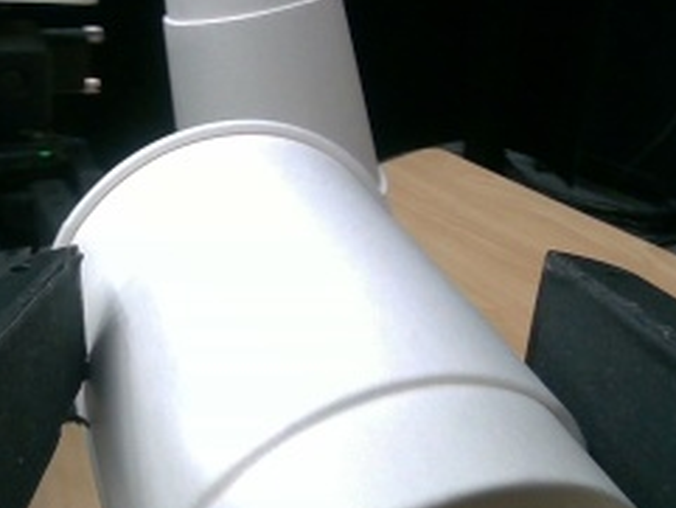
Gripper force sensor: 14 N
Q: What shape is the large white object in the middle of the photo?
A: It is a rounded, slightly tapered cylinder.
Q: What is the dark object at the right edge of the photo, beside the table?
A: It looks like one of the gripper's black fingers.
Q: I'm wondering how far point x=646, y=175 is from the cup seen at x=326, y=371. Reply in plain English.
A: Around 1796 mm, point to point.
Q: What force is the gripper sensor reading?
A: 14 N
Q: Is point x=492, y=211 further away from the camera than point x=71, y=464?
A: Yes.
Q: please estimate depth for the cup seen at x=326, y=371
Reply in plain English.
A: That's 62 mm.
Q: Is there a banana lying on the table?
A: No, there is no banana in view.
